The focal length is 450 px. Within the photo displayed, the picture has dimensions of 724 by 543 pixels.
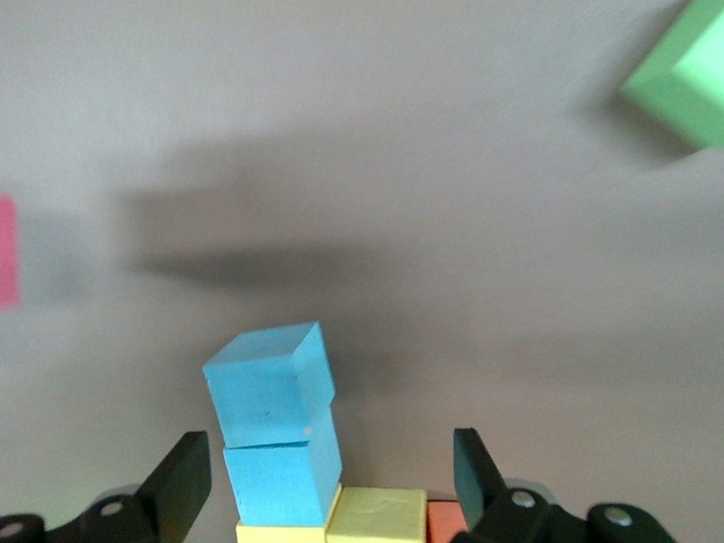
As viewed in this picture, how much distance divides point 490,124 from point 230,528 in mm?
389

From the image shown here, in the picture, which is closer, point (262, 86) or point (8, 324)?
point (262, 86)

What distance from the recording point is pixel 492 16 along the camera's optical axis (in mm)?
260

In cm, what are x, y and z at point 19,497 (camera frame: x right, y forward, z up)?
(-32.6, 42.3, -21.5)

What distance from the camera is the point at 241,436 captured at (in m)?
0.288

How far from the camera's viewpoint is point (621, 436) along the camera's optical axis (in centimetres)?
30.9

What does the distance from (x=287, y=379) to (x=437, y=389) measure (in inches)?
4.49

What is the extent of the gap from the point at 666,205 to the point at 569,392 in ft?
0.445

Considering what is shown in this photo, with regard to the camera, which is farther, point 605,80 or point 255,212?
point 255,212

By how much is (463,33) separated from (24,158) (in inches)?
12.75

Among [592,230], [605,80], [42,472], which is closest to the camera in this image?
[605,80]

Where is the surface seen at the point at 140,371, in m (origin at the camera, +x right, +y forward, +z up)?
(-0.180, 0.363, -0.082)

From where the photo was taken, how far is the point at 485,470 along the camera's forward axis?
120 millimetres

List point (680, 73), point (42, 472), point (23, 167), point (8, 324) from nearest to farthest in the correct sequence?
point (680, 73) → point (23, 167) → point (8, 324) → point (42, 472)

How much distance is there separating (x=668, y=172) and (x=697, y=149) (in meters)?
0.019

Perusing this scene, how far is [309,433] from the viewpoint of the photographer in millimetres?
282

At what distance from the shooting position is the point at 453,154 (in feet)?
0.927

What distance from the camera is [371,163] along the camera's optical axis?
0.292 m

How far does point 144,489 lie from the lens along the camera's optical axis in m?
0.115

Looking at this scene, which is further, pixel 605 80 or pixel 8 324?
pixel 8 324

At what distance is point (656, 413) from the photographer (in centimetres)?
30.1

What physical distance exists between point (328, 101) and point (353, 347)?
0.556 ft

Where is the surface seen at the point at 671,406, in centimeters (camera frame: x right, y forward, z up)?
(20.8, 29.8, -9.1)
